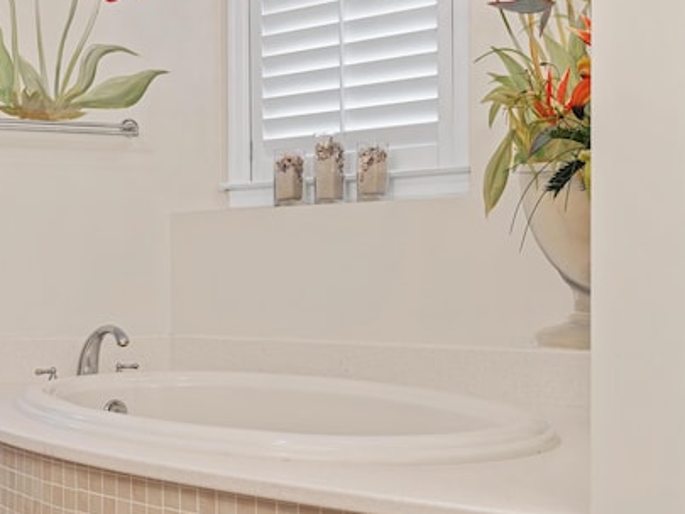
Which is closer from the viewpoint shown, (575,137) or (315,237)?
(575,137)

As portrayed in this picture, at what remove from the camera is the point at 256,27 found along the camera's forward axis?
143 inches

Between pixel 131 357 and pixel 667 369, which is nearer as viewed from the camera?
pixel 667 369

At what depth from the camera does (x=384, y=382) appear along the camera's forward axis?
9.82 feet

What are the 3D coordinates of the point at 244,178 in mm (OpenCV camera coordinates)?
(-341, -273, 3664)

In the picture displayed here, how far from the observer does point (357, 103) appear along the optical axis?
132 inches

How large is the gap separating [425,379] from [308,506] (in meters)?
1.31

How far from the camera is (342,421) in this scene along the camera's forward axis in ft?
9.33

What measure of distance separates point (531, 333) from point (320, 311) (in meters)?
0.73

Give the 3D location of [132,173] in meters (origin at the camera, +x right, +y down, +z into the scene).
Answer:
(-0.71, -0.28, 3.57)

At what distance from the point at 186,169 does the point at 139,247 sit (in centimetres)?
32

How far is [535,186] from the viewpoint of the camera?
261 centimetres

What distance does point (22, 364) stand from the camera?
3.40 metres

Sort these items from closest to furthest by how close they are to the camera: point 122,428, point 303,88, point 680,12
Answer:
point 680,12 < point 122,428 < point 303,88

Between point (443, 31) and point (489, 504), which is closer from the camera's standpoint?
point (489, 504)

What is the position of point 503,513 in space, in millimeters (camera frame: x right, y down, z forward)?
(225, 360, 1492)

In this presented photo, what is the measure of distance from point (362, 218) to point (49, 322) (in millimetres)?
1126

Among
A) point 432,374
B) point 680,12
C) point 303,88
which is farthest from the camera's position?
point 303,88

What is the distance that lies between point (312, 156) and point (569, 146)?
126 centimetres

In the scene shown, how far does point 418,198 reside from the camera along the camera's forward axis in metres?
3.12

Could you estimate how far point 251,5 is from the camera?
3640 millimetres

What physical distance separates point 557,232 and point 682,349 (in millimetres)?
1115

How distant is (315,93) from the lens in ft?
11.4
